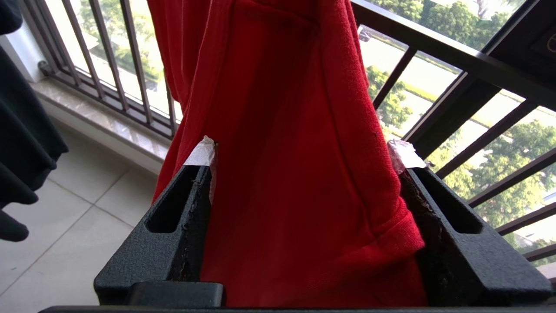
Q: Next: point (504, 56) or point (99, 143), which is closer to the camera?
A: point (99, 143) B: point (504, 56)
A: B
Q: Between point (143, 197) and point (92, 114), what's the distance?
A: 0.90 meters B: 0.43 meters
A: B
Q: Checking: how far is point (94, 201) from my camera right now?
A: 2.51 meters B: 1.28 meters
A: B
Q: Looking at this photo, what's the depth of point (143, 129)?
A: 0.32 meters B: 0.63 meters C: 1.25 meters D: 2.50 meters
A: C
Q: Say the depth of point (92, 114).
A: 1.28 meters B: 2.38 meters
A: A
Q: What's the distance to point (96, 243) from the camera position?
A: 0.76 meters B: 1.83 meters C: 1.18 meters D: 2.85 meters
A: C
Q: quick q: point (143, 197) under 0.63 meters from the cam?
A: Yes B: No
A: B
